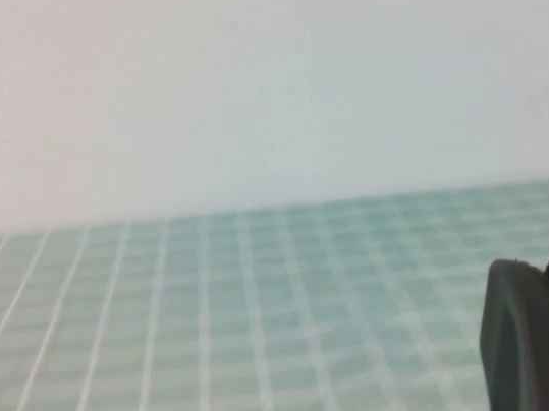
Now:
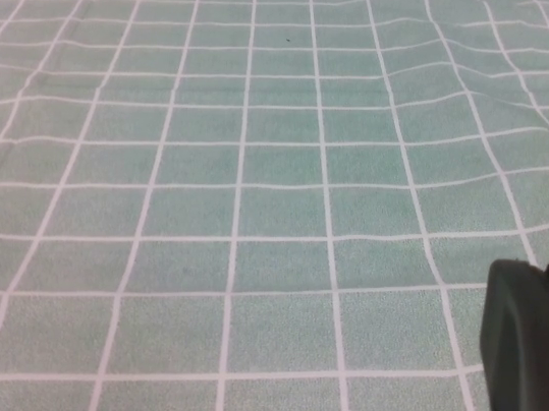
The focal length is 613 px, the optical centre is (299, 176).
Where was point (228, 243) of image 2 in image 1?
out of view
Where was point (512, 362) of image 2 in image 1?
on the gripper
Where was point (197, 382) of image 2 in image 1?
out of view
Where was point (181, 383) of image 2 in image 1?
out of view
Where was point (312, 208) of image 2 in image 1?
out of view
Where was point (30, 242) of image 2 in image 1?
out of view
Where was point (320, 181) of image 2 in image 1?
out of view
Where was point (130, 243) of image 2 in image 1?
out of view
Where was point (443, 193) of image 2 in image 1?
out of view
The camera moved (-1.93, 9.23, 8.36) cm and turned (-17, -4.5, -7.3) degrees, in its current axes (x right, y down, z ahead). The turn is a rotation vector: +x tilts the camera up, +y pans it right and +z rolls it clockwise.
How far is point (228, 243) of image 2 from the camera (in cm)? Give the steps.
In image 1: out of view, so can't triangulate
Depth by eye ≈ 27.8 cm
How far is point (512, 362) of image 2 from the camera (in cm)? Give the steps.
In image 1: it moves with the camera, so can't triangulate
Depth by eye ≈ 7.3 cm
